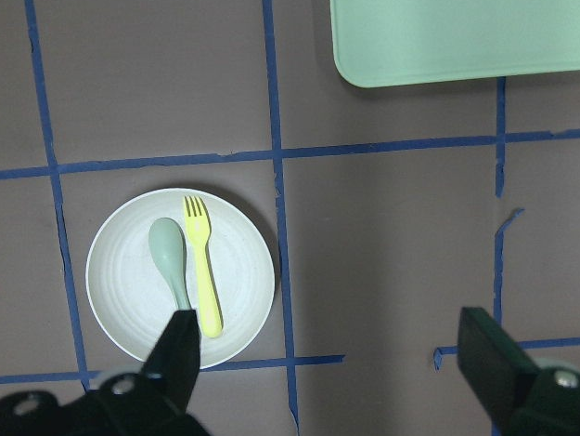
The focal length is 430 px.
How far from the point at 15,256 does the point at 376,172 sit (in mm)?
412

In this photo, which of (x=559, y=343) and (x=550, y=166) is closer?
(x=550, y=166)

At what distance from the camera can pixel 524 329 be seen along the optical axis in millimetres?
500

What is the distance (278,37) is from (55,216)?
31.0 cm

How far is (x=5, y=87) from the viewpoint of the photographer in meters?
0.46

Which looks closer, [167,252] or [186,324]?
[186,324]

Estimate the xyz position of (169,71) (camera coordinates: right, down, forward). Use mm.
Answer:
(-126, -153, 454)

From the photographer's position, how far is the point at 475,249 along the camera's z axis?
48.4 cm

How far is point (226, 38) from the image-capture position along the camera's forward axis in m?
0.45

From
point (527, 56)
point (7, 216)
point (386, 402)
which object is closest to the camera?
point (527, 56)

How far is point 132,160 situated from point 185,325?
14.90 inches

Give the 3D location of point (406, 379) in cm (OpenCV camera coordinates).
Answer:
(13.7, 19.1, 51.1)

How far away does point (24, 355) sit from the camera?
0.51 meters

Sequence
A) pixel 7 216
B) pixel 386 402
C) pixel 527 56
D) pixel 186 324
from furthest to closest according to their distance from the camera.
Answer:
1. pixel 386 402
2. pixel 7 216
3. pixel 527 56
4. pixel 186 324

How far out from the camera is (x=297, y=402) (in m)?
0.52

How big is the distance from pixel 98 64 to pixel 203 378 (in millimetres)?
367

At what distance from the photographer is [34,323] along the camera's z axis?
0.50 metres

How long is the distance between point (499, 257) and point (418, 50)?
0.24m

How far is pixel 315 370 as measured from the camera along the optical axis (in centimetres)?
51.0

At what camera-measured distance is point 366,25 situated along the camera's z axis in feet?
1.46

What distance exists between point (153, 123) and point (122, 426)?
419 millimetres

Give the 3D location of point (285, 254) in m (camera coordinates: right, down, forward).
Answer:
(-0.005, 0.041, 0.488)

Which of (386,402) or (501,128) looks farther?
(386,402)
